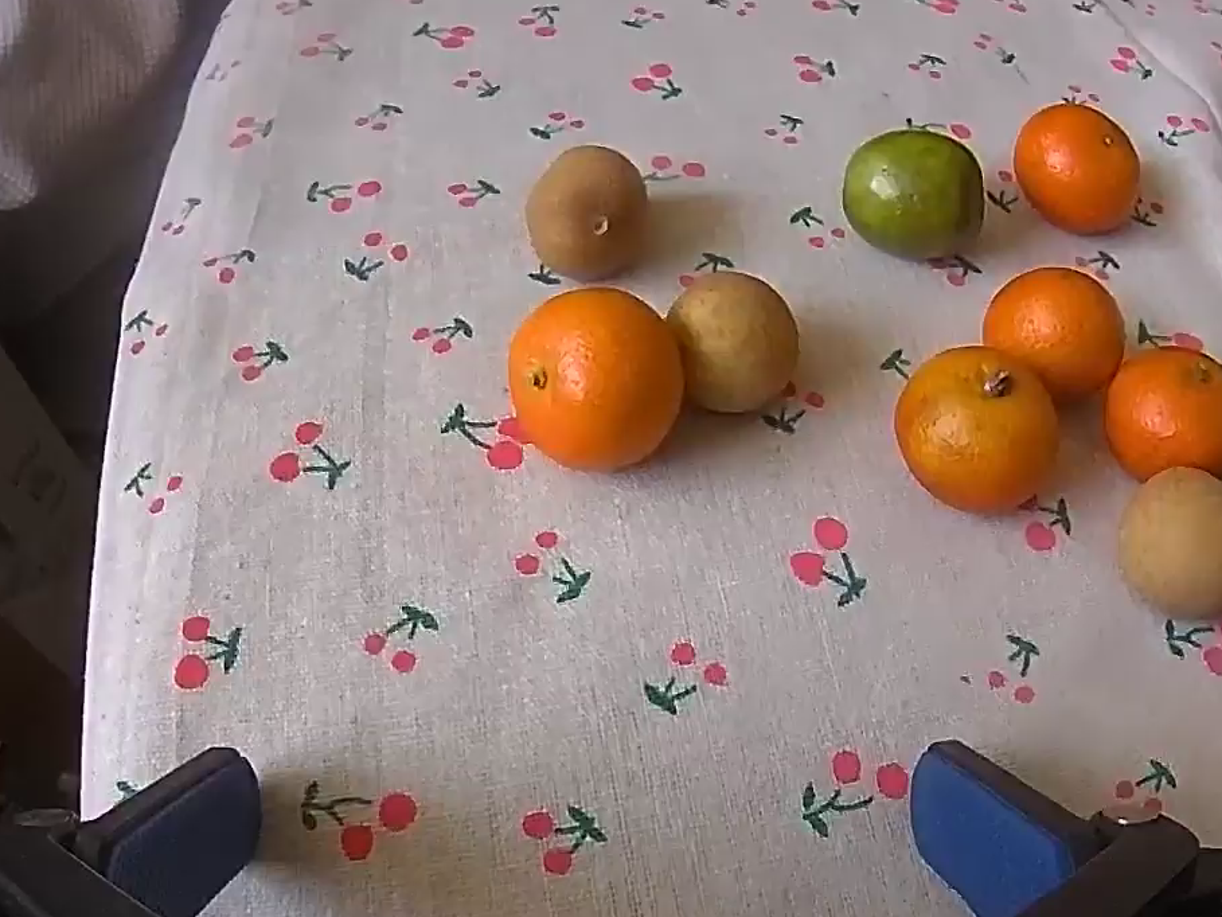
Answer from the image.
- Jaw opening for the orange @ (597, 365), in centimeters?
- 3.0 centimeters
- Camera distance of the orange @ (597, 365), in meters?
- 0.167 meters
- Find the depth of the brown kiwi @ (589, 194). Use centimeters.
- 19.9 centimeters
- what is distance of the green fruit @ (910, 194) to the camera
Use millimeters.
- 200 millimeters
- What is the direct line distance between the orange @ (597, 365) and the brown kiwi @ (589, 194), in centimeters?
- 5.1 centimeters
